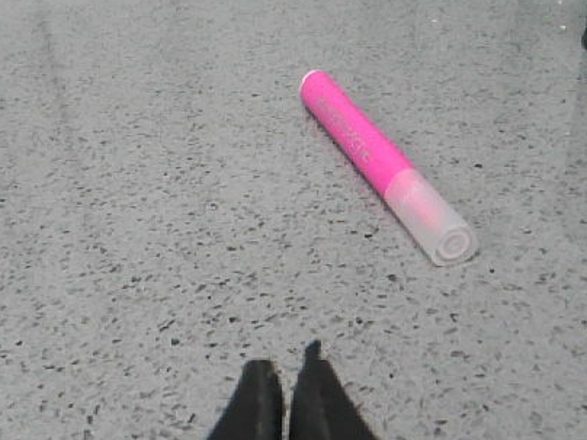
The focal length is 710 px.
Question: Does the pink pen located at (381,163) or the surface at (507,382) sit farther from the camera?
Answer: pink pen located at (381,163)

Question: does the camera sit more than 0.09 metres from the surface at (448,433)
Answer: yes

Question: Roughly how far is the pink pen located at (381,163) from the surface at (384,270) in the actual scene in m? Just the number.
Answer: 0.045

Question: What's the depth of the surface at (66,369) in this frame in m? Just the number.
Answer: 0.196

Question: How far from the camera would you say the surface at (44,172) is in m? Just the number.
Answer: 0.290

